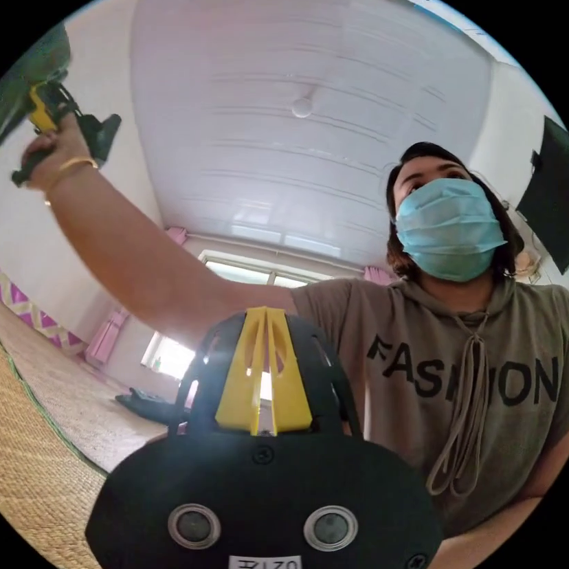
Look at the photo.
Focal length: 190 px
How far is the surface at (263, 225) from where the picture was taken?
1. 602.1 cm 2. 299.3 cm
2
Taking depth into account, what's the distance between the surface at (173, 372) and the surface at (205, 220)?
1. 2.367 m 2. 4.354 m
1
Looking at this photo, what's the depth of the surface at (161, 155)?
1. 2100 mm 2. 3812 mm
1
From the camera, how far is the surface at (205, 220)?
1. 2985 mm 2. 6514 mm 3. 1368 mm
1
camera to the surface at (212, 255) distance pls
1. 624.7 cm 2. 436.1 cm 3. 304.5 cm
3
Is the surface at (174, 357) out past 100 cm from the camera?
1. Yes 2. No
1
